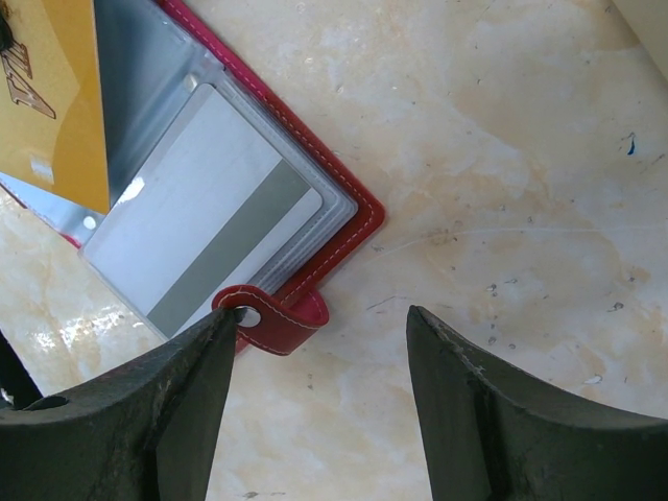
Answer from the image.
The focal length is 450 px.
is there a greyish card here
(Y/N)

Y

Does the spot at (166, 207) sit beyond the 20 cm mark from the camera? (Y/N)

N

